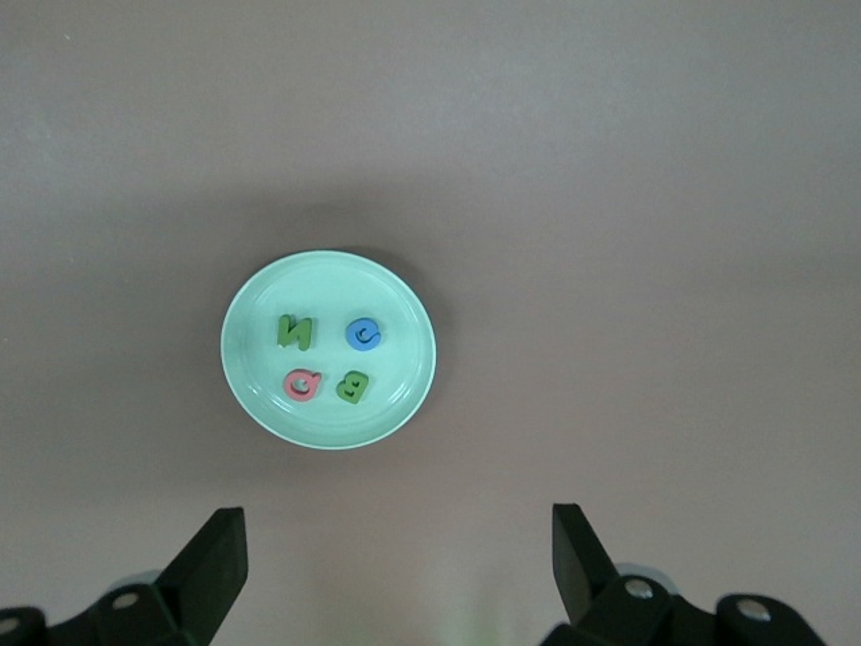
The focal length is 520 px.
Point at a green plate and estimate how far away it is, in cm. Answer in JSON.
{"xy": [337, 290], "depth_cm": 48.6}
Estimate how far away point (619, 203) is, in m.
0.47
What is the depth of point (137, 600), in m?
0.10
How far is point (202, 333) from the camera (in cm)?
49.9
